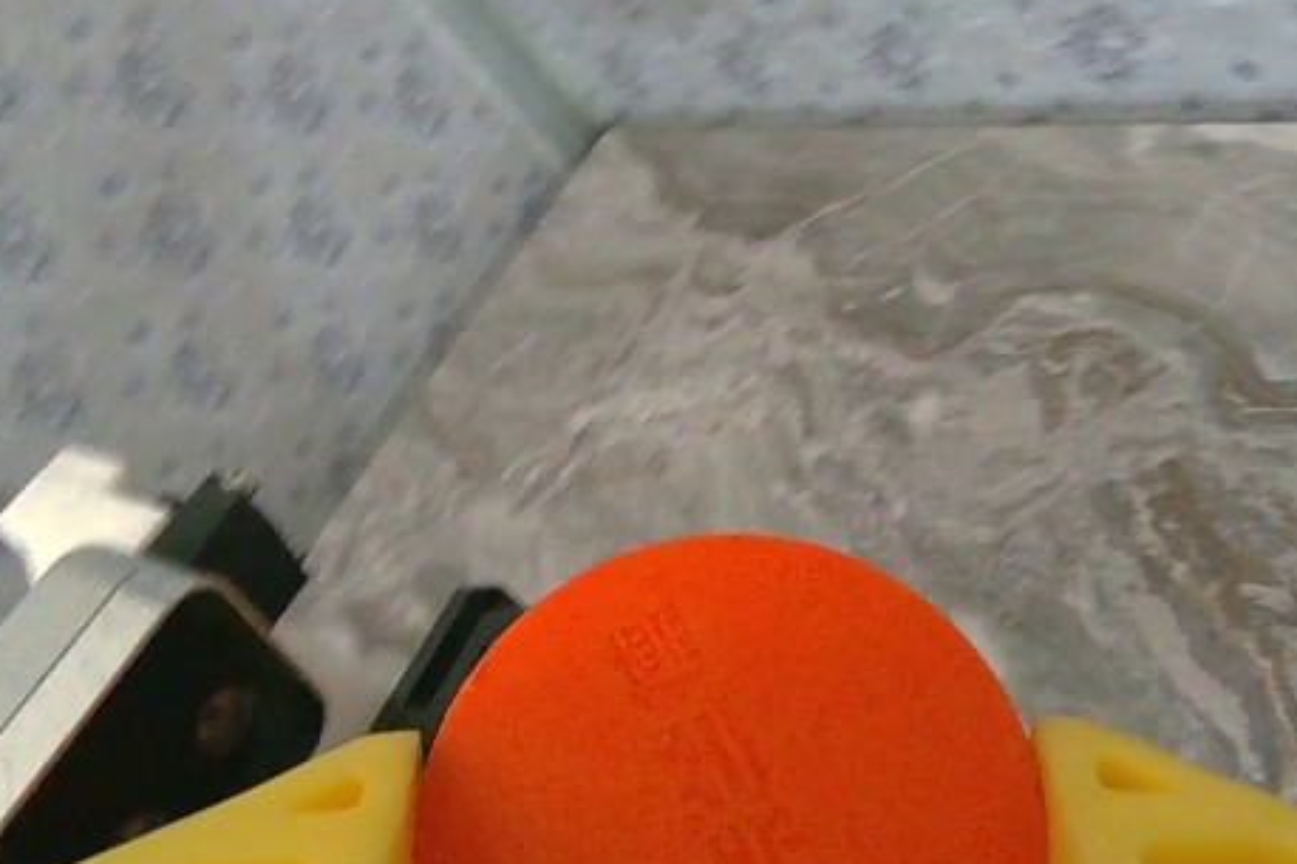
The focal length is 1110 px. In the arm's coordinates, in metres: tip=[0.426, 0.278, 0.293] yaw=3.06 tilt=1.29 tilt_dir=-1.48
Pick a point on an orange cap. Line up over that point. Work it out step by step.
Orange cap: pixel (734, 808)
Where the gripper would land: (721, 796)
Offset right in the image ≈ 0.010 m
Offset up in the image ≈ -0.009 m
Image right, in the arm's axes = (cos(yaw), sin(yaw)) = (cos(3.06), sin(3.06)) = (-0.997, 0.082)
Image up, in the arm's axes = (-sin(yaw), cos(yaw)) = (-0.082, -0.997)
Move = offset right × image right + offset up × image up = 0.010 × (-0.997, 0.082) + (-0.009) × (-0.082, -0.997) = (-0.009, 0.010) m
New position = tip + move = (0.426, 0.278) + (-0.009, 0.010) = (0.417, 0.288) m
Distance to move = √((-0.009)² + 0.010²) = 0.013 m
Lined up to begin with (within 0.02 m)? 0.013 < 0.02, so yes
